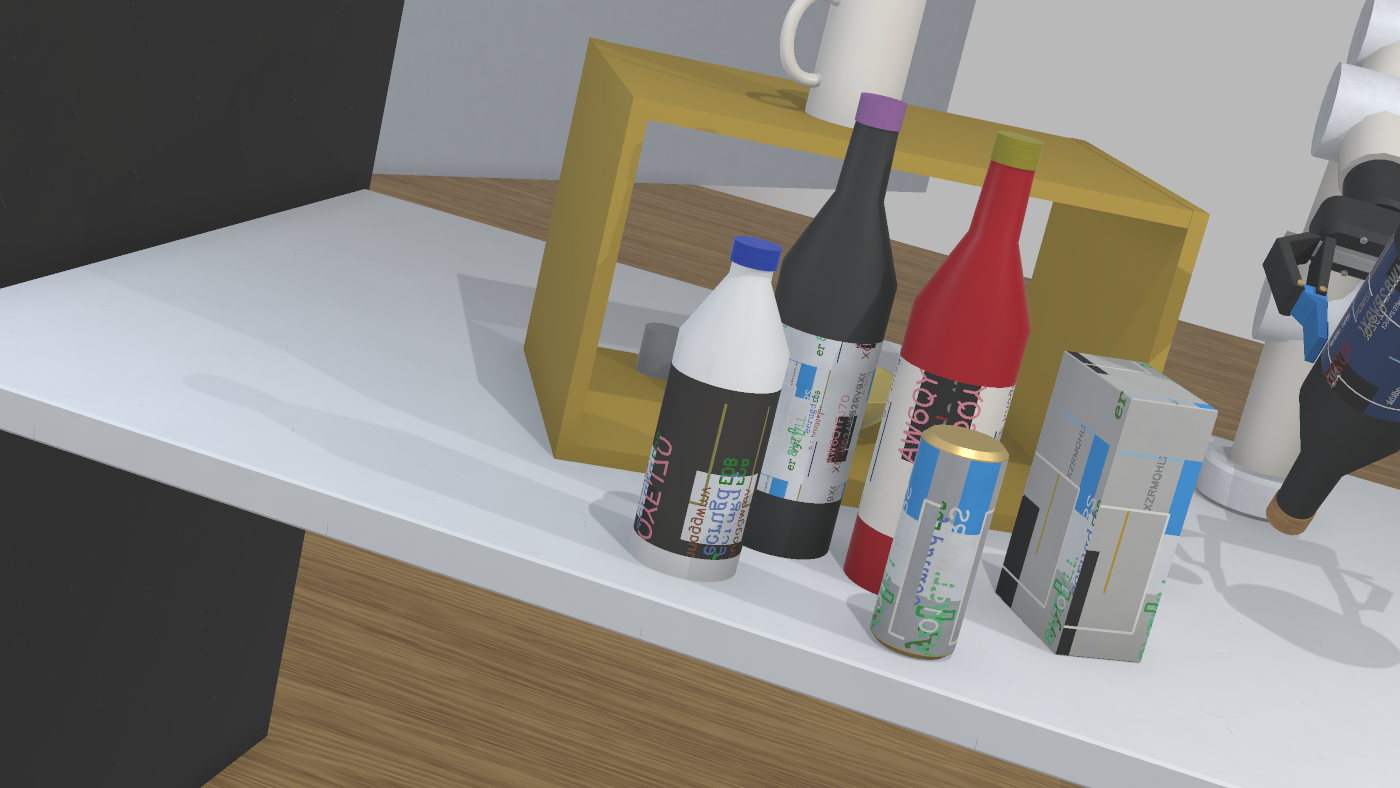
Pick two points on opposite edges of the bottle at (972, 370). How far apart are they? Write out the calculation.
Physical span ≈ 7.4 cm
Edges: (900, 351), (1015, 382)
Apparent span = sqrt((1015 - 900)^2 + (382 - 351)^2) = 119 px
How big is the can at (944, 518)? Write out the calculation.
Physical span ≈ 13.9 cm
Edges: (908, 655), (969, 429)
Apparent span = sqrt((969 - 908)^2 + (655 - 429)^2) = 234 px
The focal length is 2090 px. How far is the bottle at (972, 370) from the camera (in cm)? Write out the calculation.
Distance from the camera = focal length * physical span / apparent span = 2090 * 7.4 / 119 = 130.0 cm
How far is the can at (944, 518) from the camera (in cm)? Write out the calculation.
Distance from the camera = focal length * physical span / apparent span = 2090 * 13.9 / 234 = 124.1 cm
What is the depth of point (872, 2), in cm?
145.7
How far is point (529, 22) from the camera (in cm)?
544.9
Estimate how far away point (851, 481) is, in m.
1.515
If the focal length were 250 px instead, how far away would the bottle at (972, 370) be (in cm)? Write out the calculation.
Distance from the camera = focal length * physical span / apparent span = 250 * 7.4 / 119 = 15.5 cm
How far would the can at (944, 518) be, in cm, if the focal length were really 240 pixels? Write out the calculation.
Distance from the camera = focal length * physical span / apparent span = 240 * 13.9 / 234 = 14.3 cm
